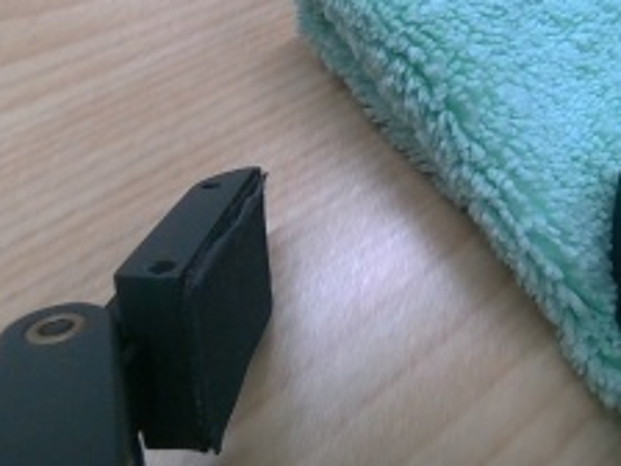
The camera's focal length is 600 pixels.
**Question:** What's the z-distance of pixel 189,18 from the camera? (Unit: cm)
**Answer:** The depth is 13.6cm.

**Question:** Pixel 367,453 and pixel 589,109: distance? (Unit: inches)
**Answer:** ~2.7in

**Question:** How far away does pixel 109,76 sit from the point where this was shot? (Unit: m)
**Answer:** 0.131m.

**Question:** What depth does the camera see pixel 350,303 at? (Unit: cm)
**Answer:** Pixel 350,303 sits about 10.9cm away.

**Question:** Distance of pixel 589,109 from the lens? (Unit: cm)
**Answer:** Approximately 9.4cm.

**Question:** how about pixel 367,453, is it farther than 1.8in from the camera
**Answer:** yep

